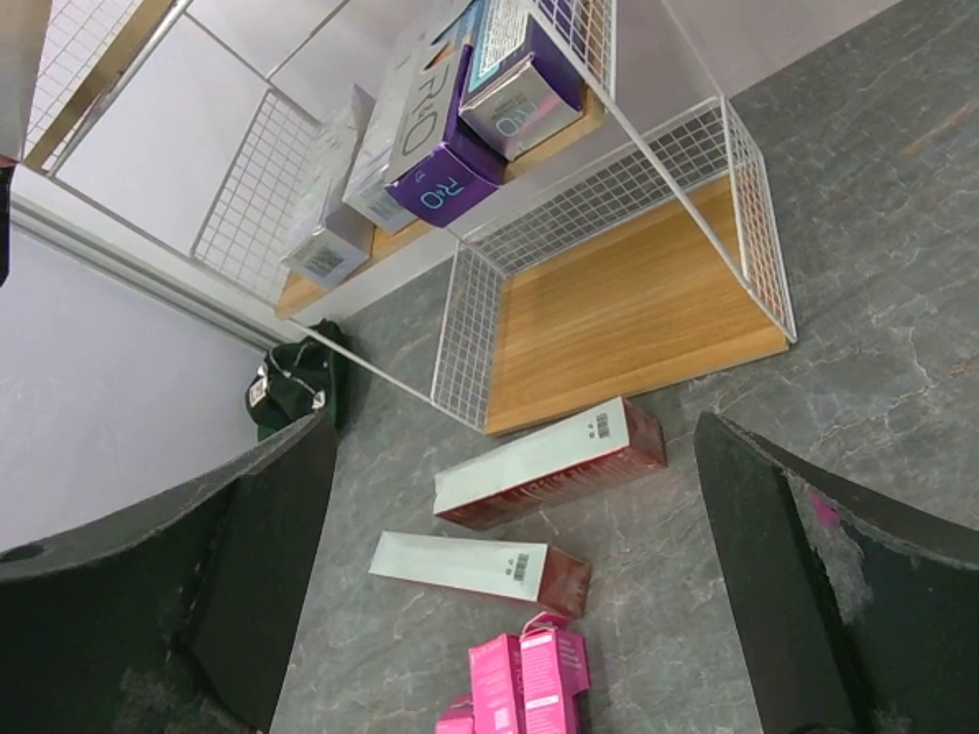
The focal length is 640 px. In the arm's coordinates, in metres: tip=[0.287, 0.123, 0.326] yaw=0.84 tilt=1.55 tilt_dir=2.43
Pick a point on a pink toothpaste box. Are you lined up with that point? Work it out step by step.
Pink toothpaste box: pixel (556, 675)
Going straight down, the gripper lands at: (901, 658)
Error right in the picture ≈ -0.200 m
Error up in the picture ≈ 0.012 m, after correcting for the viewing angle (in raw pixels, the point is below the landing spot)
Picture right, in the arm's axes = (cos(yaw), sin(yaw)) = (cos(0.84), sin(0.84)) = (0.667, 0.745)
Picture up, in the arm's axes = (-sin(yaw), cos(yaw)) = (-0.745, 0.667)
Move = error right * picture right + error up * picture up = -0.200 * (0.667, 0.745) + 0.012 * (-0.745, 0.667) = (-0.142, -0.141) m
Target = tip + move = (0.287, 0.123) + (-0.142, -0.141) = (0.145, -0.018) m
Distance to move = sqrt((-0.142)^2 + (-0.141)^2) = 0.200 m
Lined up (within 0.02 m)? 0.200 >= 0.02, so no
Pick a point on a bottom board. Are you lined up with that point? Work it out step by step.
Bottom board: pixel (641, 307)
Going straight down, the gripper lands at: (901, 658)
Error right in the picture ≈ -0.107 m
Error up in the picture ≈ 0.293 m
Picture right, in the arm's axes = (cos(yaw), sin(yaw)) = (cos(0.84), sin(0.84)) = (0.667, 0.745)
Picture up, in the arm's axes = (-sin(yaw), cos(yaw)) = (-0.745, 0.667)
Move = error right * picture right + error up * picture up = -0.107 * (0.667, 0.745) + 0.293 * (-0.745, 0.667) = (-0.290, 0.116) m
Target = tip + move = (0.287, 0.123) + (-0.290, 0.116) = (-0.003, 0.239) m
Distance to move = sqrt((-0.290)^2 + 0.116^2) = 0.312 m
Lined up (within 0.02 m)? 0.312 >= 0.02, so no
